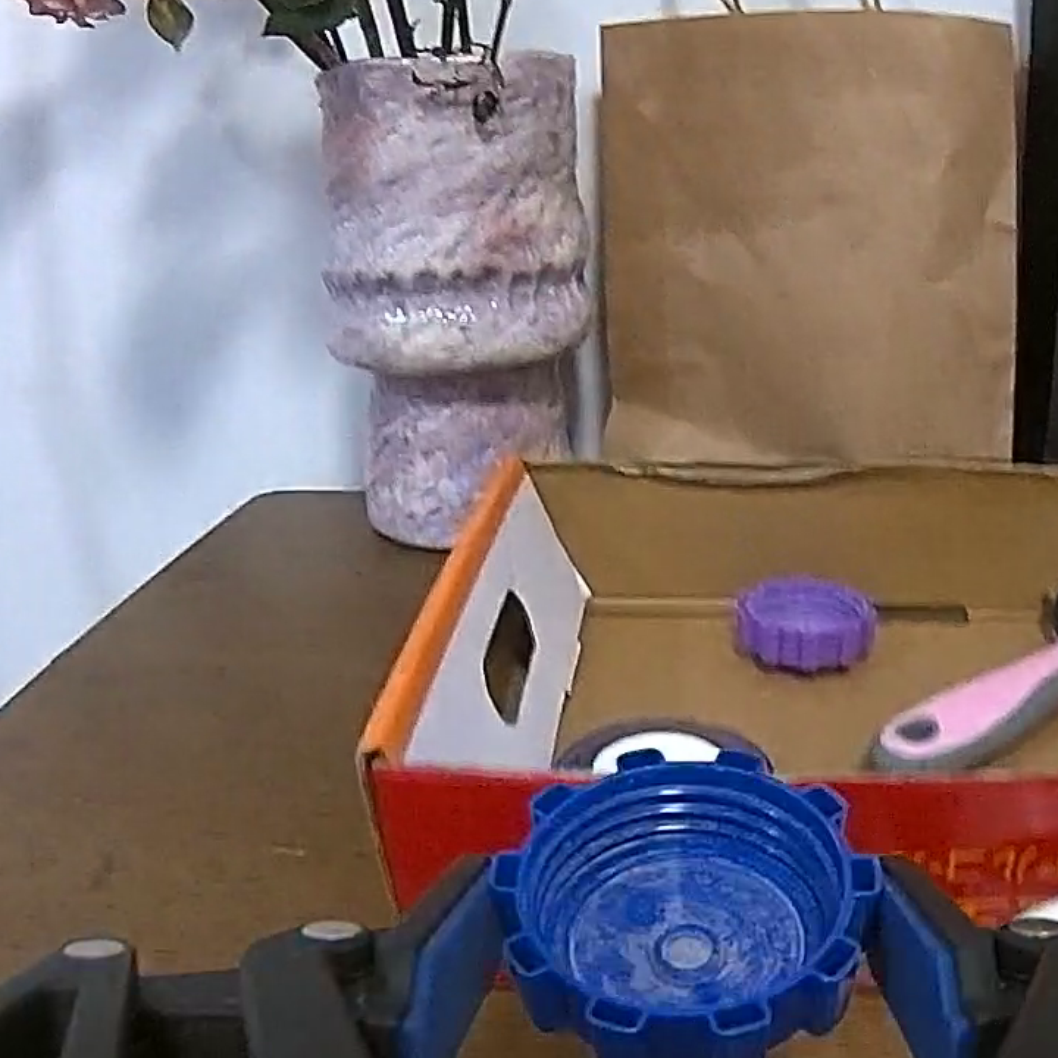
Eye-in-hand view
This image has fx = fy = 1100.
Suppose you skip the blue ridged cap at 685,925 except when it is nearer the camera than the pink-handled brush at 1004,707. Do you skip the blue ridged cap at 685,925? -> no
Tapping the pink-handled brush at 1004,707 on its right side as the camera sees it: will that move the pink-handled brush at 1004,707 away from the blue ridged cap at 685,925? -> no
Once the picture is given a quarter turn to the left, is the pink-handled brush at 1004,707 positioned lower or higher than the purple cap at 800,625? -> higher
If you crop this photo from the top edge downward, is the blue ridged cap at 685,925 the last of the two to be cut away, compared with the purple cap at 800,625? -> yes
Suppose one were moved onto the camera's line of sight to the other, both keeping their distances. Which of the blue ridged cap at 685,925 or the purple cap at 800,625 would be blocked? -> the purple cap
